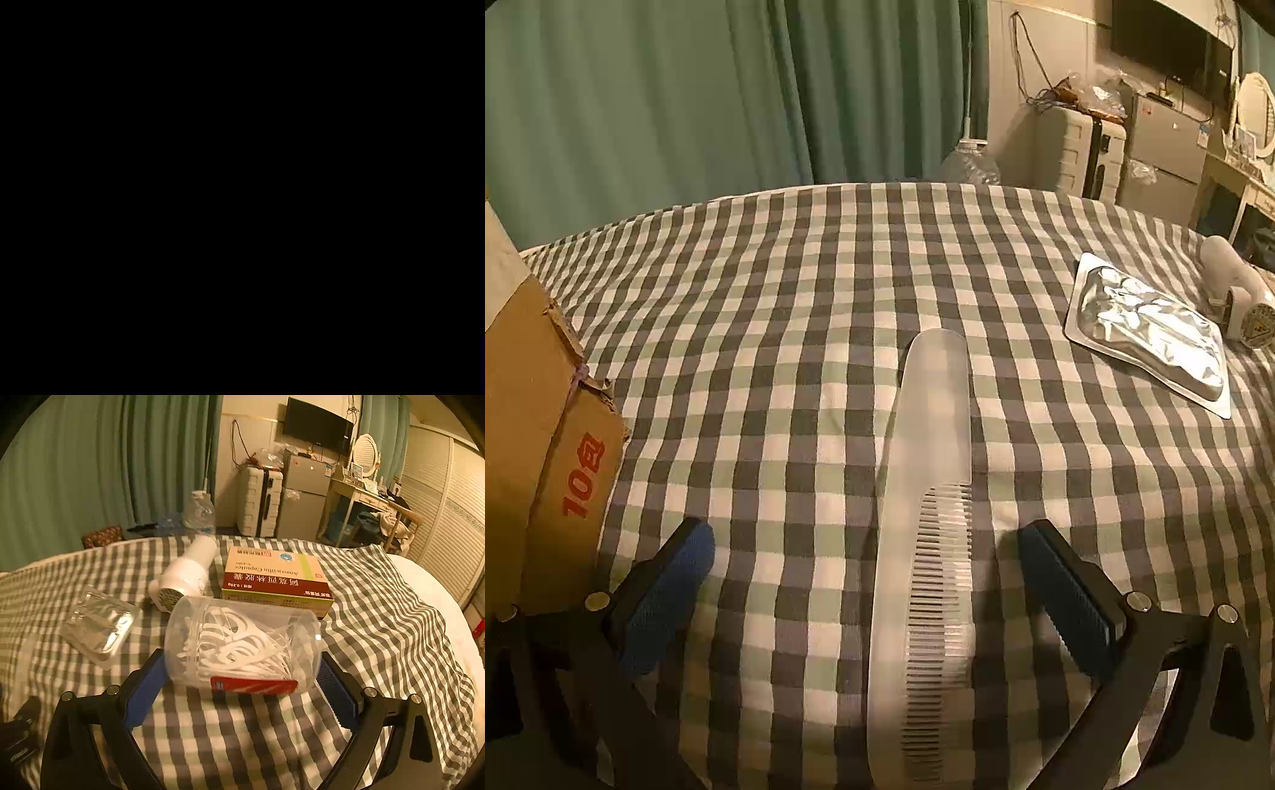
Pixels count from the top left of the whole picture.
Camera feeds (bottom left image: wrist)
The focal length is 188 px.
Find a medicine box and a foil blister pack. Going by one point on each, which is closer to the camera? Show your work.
Medicine box: pixel (276, 580), depth ≈ 16.8 cm
Foil blister pack: pixel (99, 626), depth ≈ 13.9 cm
Comparison: 13.9 < 16.8
Closer to the camera: foil blister pack
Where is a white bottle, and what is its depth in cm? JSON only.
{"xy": [187, 574], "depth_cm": 15.5}
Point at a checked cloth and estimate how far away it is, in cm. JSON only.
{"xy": [211, 729], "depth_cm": 10.3}
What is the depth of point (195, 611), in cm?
10.7
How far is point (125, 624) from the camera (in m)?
0.14
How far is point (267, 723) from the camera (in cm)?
11.0
